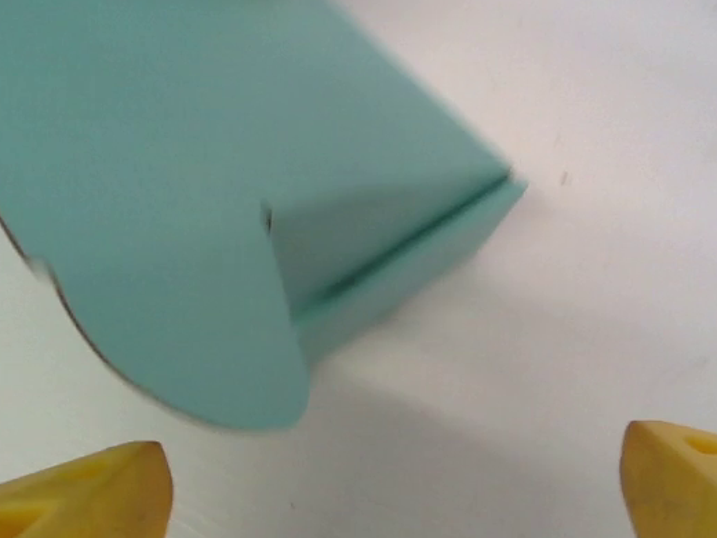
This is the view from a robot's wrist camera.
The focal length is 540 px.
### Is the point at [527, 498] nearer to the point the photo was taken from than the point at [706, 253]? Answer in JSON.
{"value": true}

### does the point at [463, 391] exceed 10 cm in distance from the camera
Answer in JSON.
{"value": true}

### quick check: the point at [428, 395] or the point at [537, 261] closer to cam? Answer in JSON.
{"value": "point at [428, 395]"}

